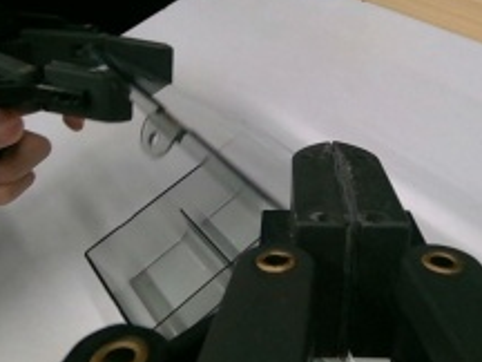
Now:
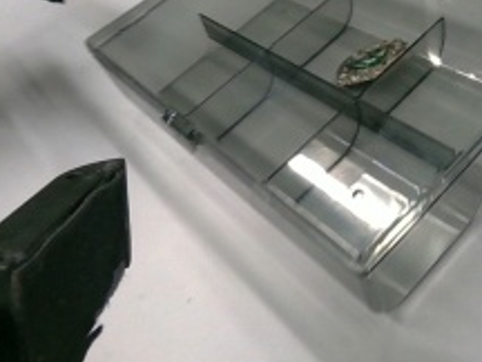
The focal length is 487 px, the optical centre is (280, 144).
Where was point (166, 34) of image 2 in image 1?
[150, 228]
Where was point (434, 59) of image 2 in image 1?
hidden
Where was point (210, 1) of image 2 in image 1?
[191, 195]
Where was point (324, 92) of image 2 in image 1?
hidden
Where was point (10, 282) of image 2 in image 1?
on the gripper
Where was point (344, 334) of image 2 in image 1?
out of view
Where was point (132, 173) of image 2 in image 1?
hidden
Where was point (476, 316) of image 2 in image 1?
out of view
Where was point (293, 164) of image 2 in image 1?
out of view
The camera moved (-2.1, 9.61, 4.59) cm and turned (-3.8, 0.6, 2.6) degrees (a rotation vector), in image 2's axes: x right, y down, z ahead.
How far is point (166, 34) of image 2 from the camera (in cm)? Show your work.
In image 1: (150, 228)
Lens distortion: small
Corrected for the turn = (150, 228) rotated by (3.8, -0.6, -2.6) degrees = (149, 201)
Shift in y = 201 - 34 = 167 px
Pixels from centre = 201 - 144 = 57 px
Depth = (focal length × move down - pixels from centre × move ahead) / shift = (487 × 9.61 - 57 × 4.59) / 167 = (4680.07 - 261.63) / 167 = 4418.44 / 167 = 26.5 cm
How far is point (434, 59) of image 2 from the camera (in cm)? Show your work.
In image 1: hidden, so can't triangulate
Depth by eye ≈ 23.1 cm
